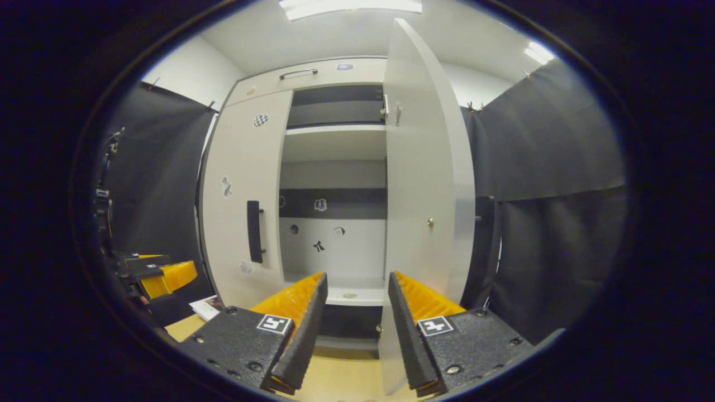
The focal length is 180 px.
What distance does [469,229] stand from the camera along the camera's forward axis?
0.09 metres

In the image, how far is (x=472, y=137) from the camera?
0.69m

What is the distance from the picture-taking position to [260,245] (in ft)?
1.02

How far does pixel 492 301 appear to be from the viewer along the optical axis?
2.042 feet

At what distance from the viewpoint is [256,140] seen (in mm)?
368

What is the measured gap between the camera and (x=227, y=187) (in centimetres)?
35.6

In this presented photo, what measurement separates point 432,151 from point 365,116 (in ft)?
1.70

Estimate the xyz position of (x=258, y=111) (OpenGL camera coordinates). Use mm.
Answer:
(-271, 289, -365)

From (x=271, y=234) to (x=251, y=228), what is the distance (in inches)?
2.04

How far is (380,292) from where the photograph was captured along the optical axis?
0.45m

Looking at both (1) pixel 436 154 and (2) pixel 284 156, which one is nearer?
(1) pixel 436 154

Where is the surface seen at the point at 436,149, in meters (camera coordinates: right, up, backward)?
(0.054, 0.044, -0.110)

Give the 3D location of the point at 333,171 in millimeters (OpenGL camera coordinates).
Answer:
(-90, 141, -634)

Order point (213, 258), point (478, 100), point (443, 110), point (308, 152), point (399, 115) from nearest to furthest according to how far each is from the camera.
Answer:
point (443, 110), point (399, 115), point (213, 258), point (308, 152), point (478, 100)

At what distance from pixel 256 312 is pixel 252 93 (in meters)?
0.60

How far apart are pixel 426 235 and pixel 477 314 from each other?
8.2cm

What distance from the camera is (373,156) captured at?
53.5 centimetres

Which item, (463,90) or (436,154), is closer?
(436,154)

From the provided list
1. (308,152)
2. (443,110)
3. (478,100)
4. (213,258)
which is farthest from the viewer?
(478,100)

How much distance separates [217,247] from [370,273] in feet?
1.73

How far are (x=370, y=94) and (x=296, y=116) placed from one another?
274 mm

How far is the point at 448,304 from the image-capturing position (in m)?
0.08

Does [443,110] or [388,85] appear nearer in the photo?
[443,110]
